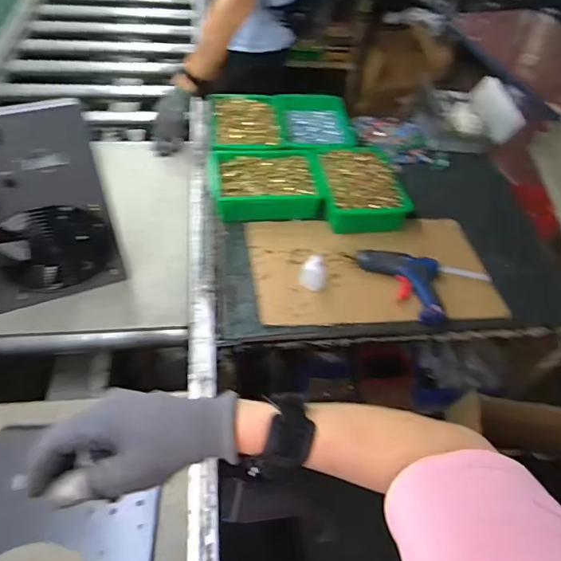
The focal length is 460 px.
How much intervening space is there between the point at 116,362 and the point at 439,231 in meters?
0.84

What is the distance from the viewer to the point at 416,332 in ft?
2.84

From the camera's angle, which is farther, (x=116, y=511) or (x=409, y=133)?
(x=409, y=133)

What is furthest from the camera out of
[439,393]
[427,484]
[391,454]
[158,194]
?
[439,393]

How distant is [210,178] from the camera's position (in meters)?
1.08

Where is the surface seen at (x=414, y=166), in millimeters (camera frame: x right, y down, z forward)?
(400, -340, 1375)

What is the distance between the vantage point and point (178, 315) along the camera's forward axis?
0.89 meters

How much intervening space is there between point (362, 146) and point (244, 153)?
303 mm

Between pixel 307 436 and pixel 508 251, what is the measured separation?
3.847ft

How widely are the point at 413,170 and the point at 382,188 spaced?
0.39 meters

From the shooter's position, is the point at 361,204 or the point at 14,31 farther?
the point at 14,31

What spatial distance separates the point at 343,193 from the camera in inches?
40.81

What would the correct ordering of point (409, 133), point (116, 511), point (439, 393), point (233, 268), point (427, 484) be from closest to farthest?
point (427, 484) < point (116, 511) < point (233, 268) < point (439, 393) < point (409, 133)

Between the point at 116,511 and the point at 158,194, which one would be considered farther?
the point at 158,194

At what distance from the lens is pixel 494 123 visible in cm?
130.7

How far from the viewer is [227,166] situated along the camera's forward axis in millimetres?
1124

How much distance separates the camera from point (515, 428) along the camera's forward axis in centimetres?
126.4

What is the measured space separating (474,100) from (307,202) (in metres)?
0.75

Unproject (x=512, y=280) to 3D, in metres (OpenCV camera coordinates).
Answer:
(0.638, 0.001, 1.266)

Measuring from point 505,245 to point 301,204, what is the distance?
655mm

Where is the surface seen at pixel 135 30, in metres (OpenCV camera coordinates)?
(-0.605, -1.044, 1.937)

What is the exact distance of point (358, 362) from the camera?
1217 millimetres

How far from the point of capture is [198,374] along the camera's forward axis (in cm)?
81.7
